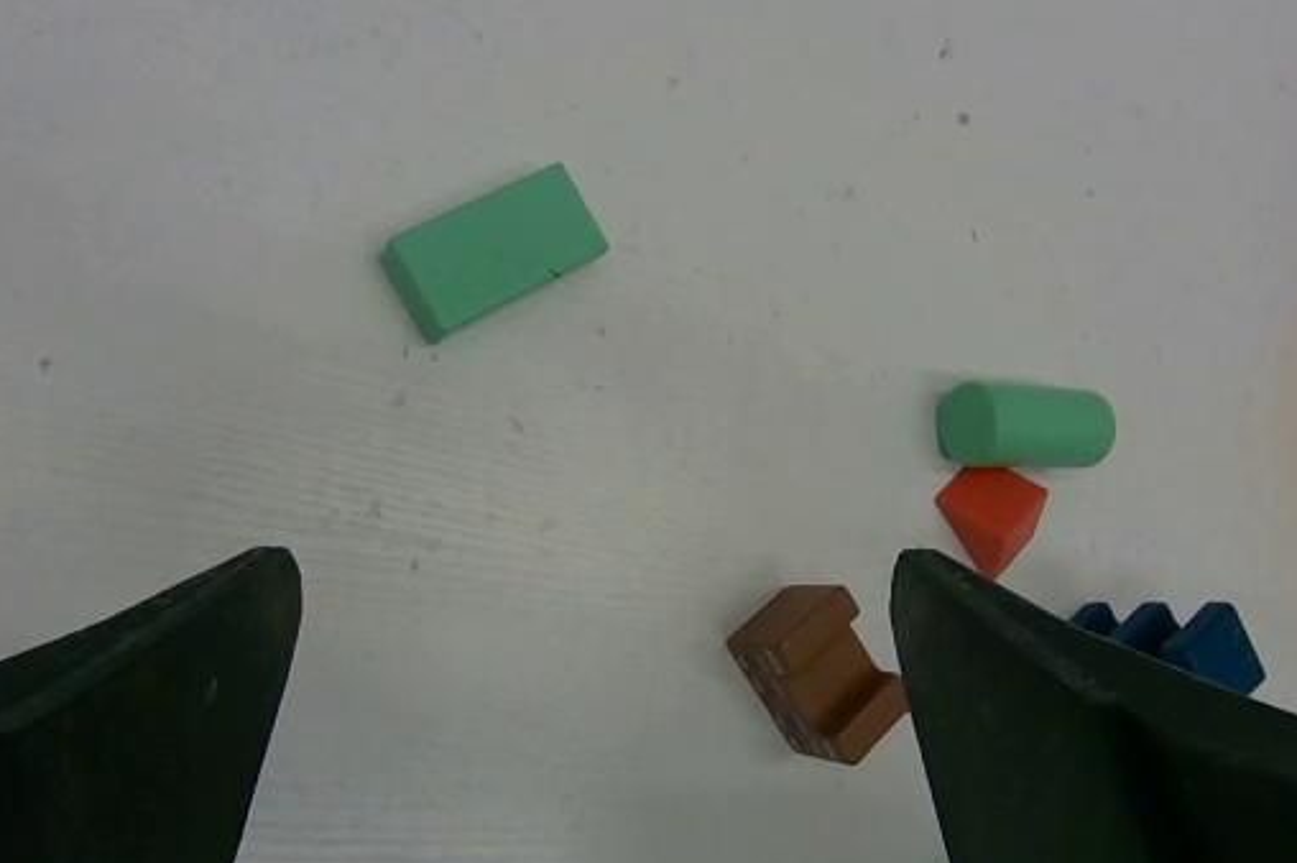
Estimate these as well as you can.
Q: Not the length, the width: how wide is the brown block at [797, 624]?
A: 0.032 m.
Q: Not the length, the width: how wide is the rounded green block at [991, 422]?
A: 0.028 m.
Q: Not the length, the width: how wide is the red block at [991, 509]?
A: 0.034 m.
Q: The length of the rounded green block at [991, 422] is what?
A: 0.065 m.
